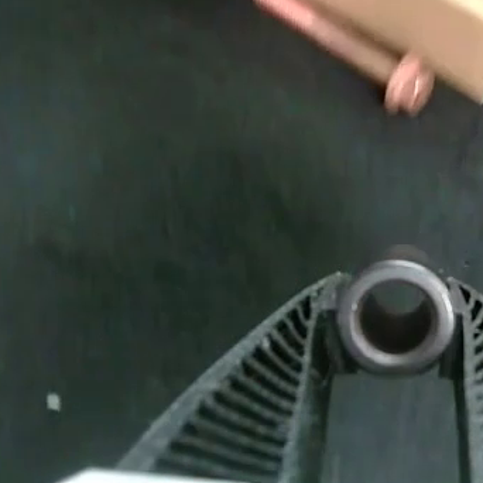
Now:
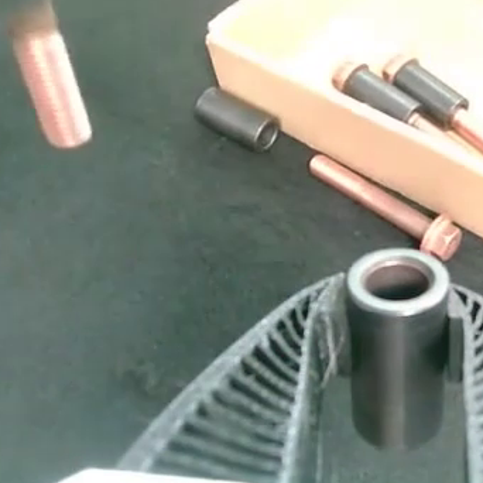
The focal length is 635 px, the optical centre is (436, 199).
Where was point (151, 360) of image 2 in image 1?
[65, 224]
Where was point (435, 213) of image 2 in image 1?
[402, 51]
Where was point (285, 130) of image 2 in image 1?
out of view
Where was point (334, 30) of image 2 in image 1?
out of view
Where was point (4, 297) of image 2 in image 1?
out of view
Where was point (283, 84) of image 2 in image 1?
out of view
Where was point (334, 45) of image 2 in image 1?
out of view
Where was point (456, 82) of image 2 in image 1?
out of view
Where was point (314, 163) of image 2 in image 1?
out of view
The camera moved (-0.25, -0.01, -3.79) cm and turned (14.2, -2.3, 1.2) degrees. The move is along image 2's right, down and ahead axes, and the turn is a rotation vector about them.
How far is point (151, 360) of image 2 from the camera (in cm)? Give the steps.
In image 1: (65, 224)
Lens distortion: small
Corrected for the turn = (65, 224) rotated by (-14.2, 2.3, -1.2) degrees = (86, 392)
Disparity in x = 86 - 151 = -65 px
Pixels from centre = 86 - 436 = -350 px
Depth = (focal length * move right - pixels from centre * move ahead) / disparity = (635 * (-0.25) - (-350) * (-3.79)) / (-65) = (-158.75 - 1326.5) / (-65) = -1485.25 / (-65) = 22.9 cm
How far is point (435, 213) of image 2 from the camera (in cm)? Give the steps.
In image 1: (402, 51)
Lens distortion: small
Corrected for the turn = (402, 51) rotated by (-14.2, 2.3, -1.2) degrees = (427, 212)
Disparity in x = 427 - 435 = -8 px, too small to triangulate
Estimated depth ≈ 27.6 cm
